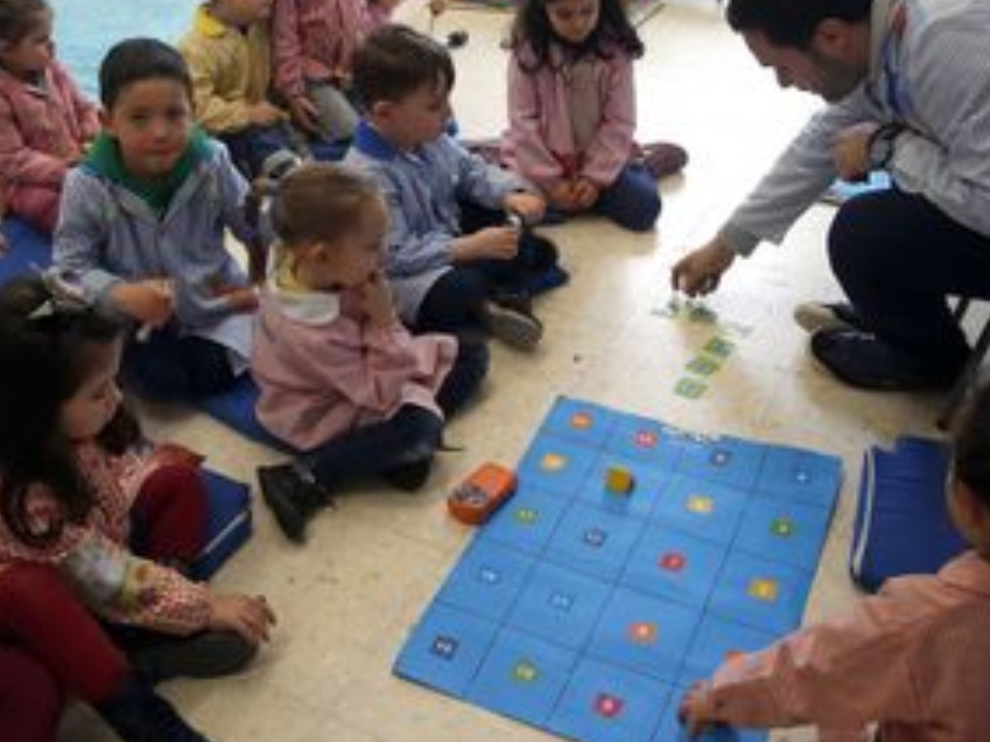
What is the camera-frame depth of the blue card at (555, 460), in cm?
213.1
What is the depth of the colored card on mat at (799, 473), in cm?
206.4
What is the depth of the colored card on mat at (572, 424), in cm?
223.4
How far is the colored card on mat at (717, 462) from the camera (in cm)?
211.1
